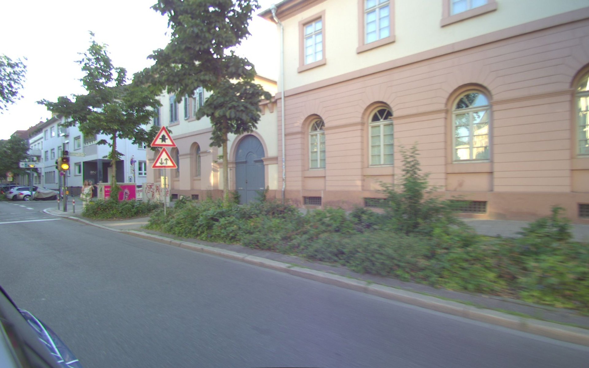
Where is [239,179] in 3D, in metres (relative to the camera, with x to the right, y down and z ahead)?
(-3.01, -0.19, 18.08)

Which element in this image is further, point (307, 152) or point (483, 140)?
point (307, 152)

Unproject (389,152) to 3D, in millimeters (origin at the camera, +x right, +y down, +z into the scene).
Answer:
(3835, -1139, 11809)

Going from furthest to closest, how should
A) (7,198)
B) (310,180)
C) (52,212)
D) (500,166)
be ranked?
(7,198)
(52,212)
(310,180)
(500,166)

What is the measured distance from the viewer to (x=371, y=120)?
1227 centimetres

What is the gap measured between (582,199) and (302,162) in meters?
9.44

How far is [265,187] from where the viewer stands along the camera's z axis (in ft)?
53.2

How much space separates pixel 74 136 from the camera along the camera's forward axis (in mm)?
37552

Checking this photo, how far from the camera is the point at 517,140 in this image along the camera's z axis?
8.80 metres

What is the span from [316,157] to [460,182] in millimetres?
6123

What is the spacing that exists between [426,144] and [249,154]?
9.87 metres

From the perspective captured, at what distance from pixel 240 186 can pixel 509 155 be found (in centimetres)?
1302

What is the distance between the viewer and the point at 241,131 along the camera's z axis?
10.7 meters

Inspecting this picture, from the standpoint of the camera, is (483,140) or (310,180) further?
(310,180)

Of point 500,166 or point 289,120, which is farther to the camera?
point 289,120

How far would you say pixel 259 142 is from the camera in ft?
55.4

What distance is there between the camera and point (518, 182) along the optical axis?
346 inches

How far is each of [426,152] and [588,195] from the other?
4.17m

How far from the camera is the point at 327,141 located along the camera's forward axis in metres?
13.1

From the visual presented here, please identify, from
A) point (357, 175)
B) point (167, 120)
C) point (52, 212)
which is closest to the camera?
point (357, 175)

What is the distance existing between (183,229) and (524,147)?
9.94 metres

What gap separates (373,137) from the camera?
12237 mm

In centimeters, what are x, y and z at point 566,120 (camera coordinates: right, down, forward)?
(732, -160, 810)
